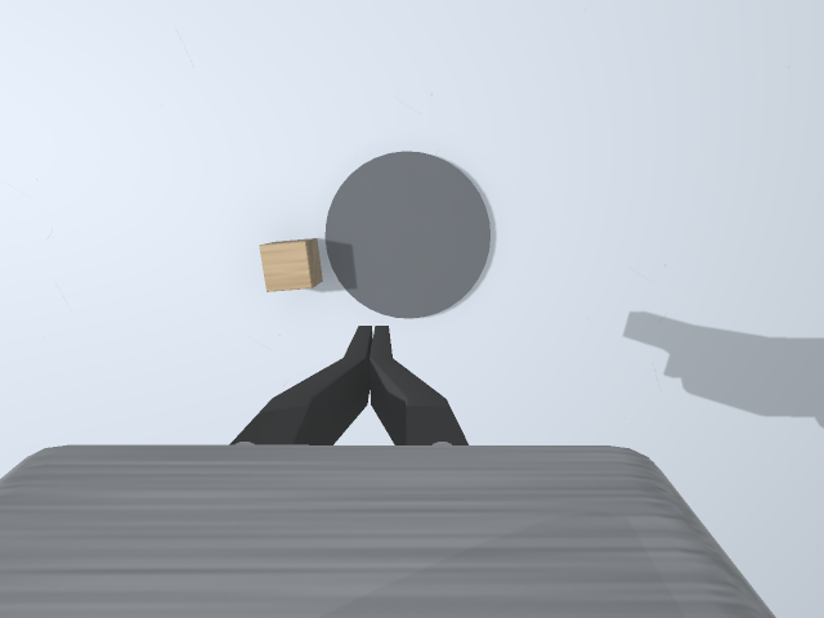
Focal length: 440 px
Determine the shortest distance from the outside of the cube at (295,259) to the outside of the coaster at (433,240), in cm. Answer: 0.6 centimeters
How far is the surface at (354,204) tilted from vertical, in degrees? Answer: 90°
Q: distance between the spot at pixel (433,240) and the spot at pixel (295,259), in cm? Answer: 8.4 centimeters
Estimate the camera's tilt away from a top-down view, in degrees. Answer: 13°
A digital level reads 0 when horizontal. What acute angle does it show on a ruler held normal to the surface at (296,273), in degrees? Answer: 90°
